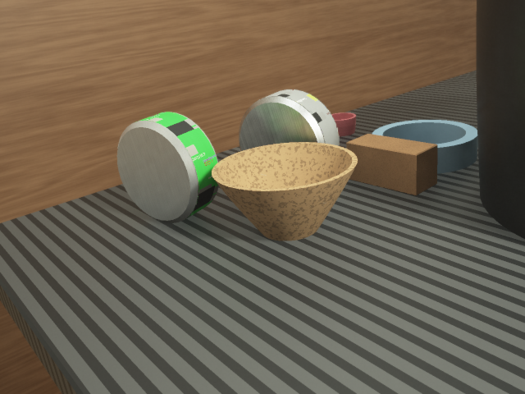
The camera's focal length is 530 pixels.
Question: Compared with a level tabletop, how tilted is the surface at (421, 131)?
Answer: Approximately 90°

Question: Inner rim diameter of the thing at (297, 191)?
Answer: Approximately 9.7 centimetres

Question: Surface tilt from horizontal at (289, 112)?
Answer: Approximately 90°

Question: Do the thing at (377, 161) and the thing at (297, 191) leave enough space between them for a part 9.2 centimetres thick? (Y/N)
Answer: N

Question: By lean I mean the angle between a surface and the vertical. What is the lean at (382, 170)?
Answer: Approximately 0°

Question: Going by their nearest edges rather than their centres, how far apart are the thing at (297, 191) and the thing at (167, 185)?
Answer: Approximately 0.7 centimetres

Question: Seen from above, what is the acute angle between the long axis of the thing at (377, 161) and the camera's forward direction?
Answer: Approximately 40°

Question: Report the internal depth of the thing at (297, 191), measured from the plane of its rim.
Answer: Approximately 4.8 centimetres

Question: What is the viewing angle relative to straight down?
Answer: Approximately 68°

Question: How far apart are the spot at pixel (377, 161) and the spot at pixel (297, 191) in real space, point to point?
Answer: Approximately 13.8 centimetres

